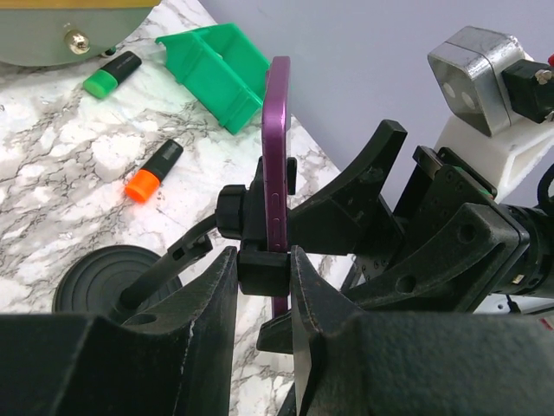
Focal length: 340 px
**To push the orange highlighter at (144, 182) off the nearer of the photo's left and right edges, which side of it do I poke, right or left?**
right

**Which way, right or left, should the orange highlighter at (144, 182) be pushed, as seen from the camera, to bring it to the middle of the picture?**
right

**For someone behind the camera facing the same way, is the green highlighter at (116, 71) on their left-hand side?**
yes

